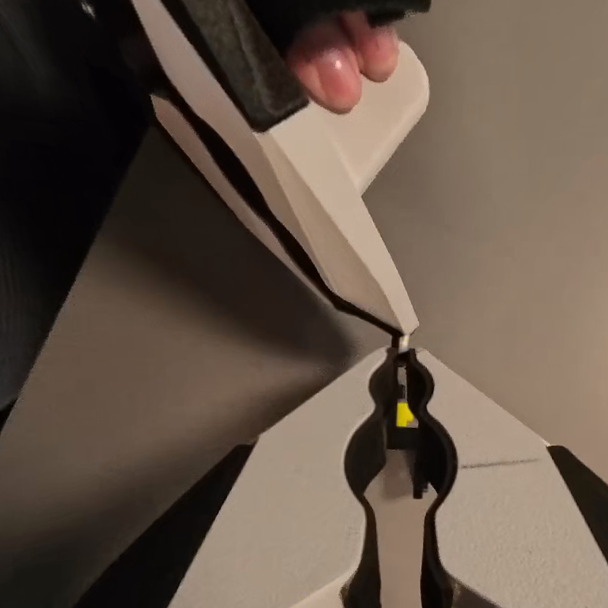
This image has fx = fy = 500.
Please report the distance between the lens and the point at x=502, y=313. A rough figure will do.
roughly 0.17 m
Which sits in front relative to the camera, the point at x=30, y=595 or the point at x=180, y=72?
the point at x=180, y=72
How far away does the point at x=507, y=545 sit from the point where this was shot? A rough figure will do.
roughly 0.07 m
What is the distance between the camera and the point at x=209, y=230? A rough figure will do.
roughly 0.21 m
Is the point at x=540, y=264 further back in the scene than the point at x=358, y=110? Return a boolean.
true
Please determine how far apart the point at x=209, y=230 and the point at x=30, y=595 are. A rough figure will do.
roughly 0.16 m
